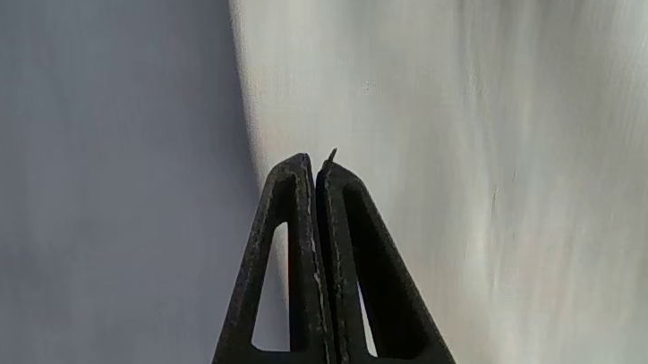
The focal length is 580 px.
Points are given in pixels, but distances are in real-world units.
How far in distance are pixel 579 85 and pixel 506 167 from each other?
4.4 centimetres

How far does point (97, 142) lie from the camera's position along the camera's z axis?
7.85 inches

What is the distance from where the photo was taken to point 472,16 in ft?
0.767

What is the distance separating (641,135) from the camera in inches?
9.94

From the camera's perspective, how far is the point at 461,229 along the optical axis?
24.2 cm

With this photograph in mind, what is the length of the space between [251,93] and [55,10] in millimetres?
73

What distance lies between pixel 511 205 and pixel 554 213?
1.9 centimetres

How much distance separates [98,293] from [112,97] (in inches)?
2.79

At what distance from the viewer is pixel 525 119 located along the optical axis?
245mm

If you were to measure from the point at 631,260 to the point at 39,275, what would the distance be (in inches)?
9.43

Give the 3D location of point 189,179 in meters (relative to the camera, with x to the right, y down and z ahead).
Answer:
(-0.050, -0.001, 0.211)

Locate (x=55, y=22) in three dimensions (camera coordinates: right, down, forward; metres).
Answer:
(-0.091, -0.054, 0.189)

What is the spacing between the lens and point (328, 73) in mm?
223

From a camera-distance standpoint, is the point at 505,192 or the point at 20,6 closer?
the point at 20,6

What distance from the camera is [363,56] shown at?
226 millimetres

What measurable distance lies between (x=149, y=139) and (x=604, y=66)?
182mm

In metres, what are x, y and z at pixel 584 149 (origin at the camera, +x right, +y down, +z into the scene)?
(0.106, -0.013, 0.250)

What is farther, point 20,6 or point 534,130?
point 534,130

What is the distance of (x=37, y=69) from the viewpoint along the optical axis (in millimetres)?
189

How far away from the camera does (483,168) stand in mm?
242
